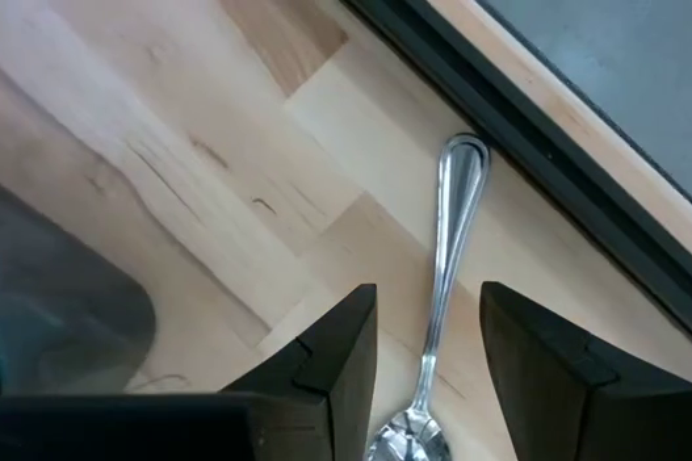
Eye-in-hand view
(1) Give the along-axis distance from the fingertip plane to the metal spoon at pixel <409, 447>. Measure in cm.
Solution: Around 4 cm to go.
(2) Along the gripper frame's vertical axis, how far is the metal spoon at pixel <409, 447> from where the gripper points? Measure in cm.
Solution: Move the gripper 9 cm down.
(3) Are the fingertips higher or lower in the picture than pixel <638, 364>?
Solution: In the picture, the fingertips appear higher than pixel <638, 364>.
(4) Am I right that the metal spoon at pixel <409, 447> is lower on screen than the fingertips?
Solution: Yes.
